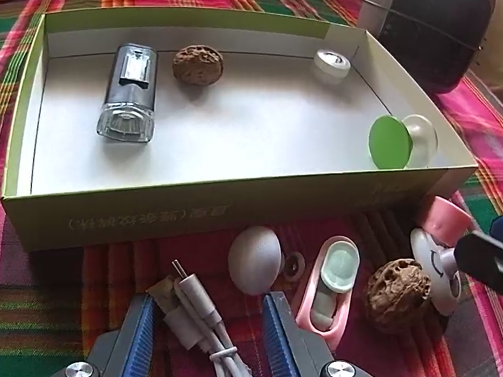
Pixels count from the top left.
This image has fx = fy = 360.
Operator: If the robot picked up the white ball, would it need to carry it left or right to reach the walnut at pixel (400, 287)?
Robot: right
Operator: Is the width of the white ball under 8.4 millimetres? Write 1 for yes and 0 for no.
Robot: 0
